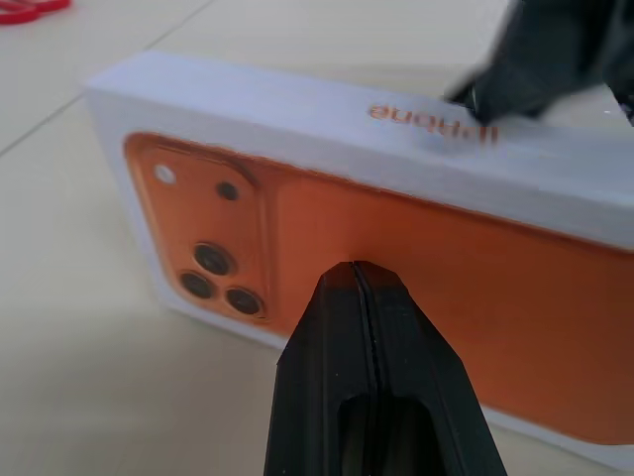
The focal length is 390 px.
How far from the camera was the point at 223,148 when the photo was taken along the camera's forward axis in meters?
0.094

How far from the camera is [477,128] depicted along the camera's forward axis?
0.283 ft

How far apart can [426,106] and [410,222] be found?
2.9cm

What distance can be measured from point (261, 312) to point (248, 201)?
0.046 m

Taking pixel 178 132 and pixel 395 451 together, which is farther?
pixel 178 132

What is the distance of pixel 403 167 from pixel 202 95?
0.052 meters

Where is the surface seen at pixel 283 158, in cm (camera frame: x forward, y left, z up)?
(8.9, 0.8, 1.9)

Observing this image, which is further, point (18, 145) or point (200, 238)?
point (18, 145)

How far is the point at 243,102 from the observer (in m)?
0.092

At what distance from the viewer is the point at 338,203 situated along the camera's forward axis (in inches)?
3.57

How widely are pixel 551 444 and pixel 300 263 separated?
0.095 m

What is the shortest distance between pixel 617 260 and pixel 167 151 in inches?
4.04

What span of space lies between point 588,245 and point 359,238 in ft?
0.152

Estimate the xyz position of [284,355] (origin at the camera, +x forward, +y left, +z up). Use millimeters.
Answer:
(67, 6, -20)

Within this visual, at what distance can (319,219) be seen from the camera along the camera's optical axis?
0.313 feet

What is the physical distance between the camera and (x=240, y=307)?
13.4cm

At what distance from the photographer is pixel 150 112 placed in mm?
95

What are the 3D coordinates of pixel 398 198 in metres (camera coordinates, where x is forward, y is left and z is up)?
(0.084, -0.017, 0.009)

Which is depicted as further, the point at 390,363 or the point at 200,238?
the point at 200,238

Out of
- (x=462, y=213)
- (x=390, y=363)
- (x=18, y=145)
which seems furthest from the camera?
(x=18, y=145)

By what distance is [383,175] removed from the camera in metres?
0.083

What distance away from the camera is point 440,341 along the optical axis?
0.066 metres

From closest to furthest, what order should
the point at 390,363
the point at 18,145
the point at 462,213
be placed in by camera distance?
the point at 390,363 < the point at 462,213 < the point at 18,145
